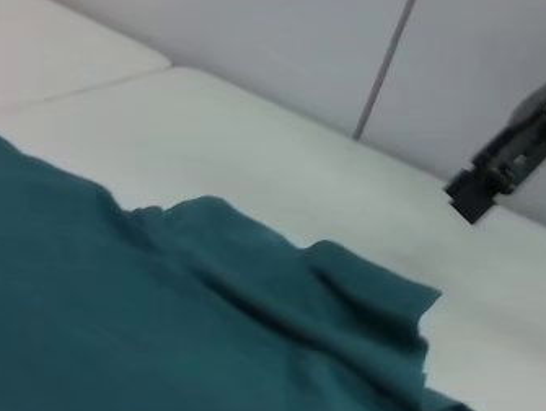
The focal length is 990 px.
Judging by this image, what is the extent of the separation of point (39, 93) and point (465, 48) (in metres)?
0.344

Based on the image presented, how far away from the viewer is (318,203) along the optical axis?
2.384 ft

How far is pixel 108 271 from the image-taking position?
53.0 centimetres

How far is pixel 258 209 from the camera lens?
26.74 inches

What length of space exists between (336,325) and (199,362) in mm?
100

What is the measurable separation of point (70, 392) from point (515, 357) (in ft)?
0.958

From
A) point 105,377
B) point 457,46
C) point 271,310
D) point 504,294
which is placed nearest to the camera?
point 105,377

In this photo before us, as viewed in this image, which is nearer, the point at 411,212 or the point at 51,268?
the point at 51,268

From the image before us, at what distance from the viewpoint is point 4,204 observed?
0.561 metres

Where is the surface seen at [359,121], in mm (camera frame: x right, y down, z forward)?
(76, -73, 884)

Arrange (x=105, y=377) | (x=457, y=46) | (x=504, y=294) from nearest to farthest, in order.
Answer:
(x=105, y=377)
(x=504, y=294)
(x=457, y=46)

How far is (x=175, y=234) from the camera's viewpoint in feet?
1.902

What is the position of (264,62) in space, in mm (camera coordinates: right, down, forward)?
(-8, -128, 906)

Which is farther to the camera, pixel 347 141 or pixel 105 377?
pixel 347 141

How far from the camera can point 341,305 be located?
0.568 m

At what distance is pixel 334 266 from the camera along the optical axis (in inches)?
22.87

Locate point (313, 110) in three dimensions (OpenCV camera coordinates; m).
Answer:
(0.036, -0.085, 0.899)

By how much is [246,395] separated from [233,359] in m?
0.029

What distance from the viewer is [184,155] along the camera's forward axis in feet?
2.380

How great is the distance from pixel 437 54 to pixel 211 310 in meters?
0.400

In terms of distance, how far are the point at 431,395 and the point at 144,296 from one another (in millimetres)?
157

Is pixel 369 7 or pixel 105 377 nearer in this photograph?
pixel 105 377

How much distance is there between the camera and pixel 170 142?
739 mm
